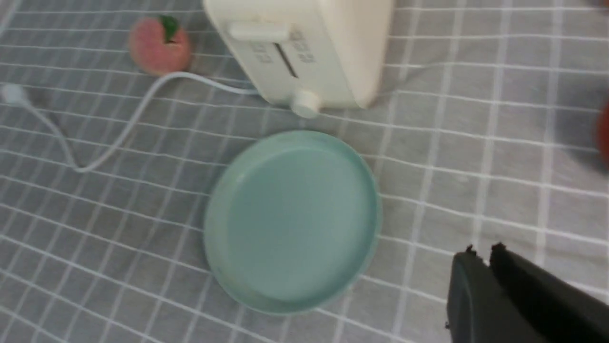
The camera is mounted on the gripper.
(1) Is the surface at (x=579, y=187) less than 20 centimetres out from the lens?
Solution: No.
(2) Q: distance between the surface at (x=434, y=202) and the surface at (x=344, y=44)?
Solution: 16.8 centimetres.
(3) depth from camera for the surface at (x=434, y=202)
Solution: 40.8 centimetres.
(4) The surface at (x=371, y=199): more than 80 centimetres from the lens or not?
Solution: No.
